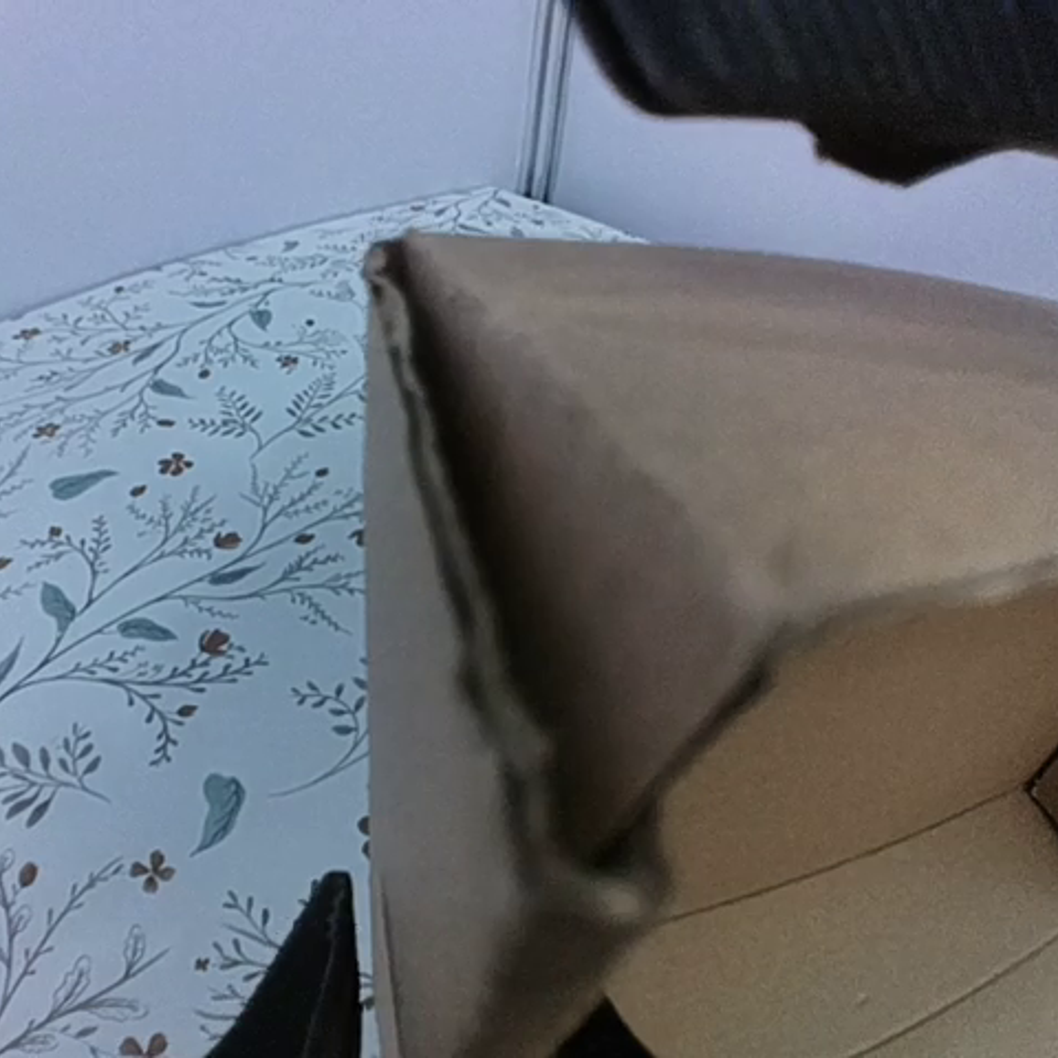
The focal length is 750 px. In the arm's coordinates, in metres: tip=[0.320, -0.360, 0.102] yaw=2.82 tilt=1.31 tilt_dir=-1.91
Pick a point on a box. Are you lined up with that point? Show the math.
Box: at (823, 838)
Where the gripper would land if it went straight down: (396, 1040)
Offset right in the picture ~ 0.119 m
Offset up in the picture ~ 0.044 m
Picture right, in the arm's axes = (cos(yaw), sin(yaw)) = (cos(2.82), sin(2.82)) = (-0.949, 0.316)
Picture up, in the arm's axes = (-sin(yaw), cos(yaw)) = (-0.316, -0.949)
Move = offset right * picture right + offset up * picture up = 0.119 * (-0.949, 0.316) + 0.044 * (-0.316, -0.949) = (-0.127, -0.004) m
Goal = tip + move = (0.320, -0.360) + (-0.127, -0.004) = (0.193, -0.364) m
Length of the move = sqrt((-0.127)**2 + (-0.004)**2) = 0.127 m
Lined up (within 0.02 m)? 0.127 >= 0.02, so no
